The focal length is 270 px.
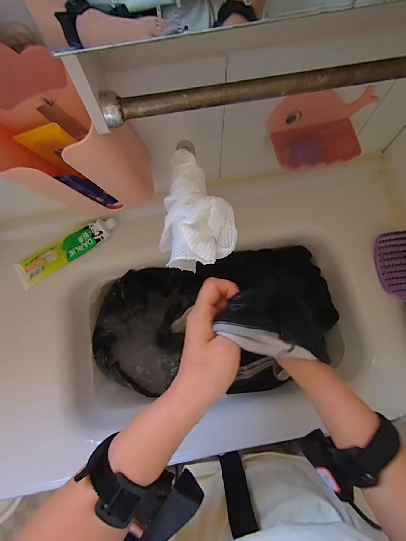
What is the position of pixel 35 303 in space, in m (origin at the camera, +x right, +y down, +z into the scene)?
(-0.311, 0.062, 0.500)

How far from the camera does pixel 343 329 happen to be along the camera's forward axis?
525 millimetres

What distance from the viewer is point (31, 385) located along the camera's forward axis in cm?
46.6

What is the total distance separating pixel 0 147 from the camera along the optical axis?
0.996ft

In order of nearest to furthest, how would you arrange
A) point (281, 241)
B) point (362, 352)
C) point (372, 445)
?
point (372, 445), point (362, 352), point (281, 241)

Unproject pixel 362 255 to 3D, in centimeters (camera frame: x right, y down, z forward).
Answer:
(31.3, -3.0, 53.0)

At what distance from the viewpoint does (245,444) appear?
1.517 ft

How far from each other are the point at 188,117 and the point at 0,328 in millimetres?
499

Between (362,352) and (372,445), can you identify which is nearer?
(372,445)

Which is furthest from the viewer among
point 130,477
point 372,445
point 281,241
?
point 281,241

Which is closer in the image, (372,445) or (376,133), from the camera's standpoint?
(372,445)

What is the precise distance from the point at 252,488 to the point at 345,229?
1.590 feet

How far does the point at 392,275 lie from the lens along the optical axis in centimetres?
48.9

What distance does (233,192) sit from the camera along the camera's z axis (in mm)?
551

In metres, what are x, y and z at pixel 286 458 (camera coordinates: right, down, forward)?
(0.126, 0.283, 0.405)

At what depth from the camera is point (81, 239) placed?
1.696ft

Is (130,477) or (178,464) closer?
(130,477)

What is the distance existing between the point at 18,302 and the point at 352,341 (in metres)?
0.627

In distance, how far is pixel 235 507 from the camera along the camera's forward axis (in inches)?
13.18

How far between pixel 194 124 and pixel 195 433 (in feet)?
1.773

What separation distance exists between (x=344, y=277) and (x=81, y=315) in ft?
1.710

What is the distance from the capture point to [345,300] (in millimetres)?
526

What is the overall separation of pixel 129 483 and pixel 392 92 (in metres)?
0.711
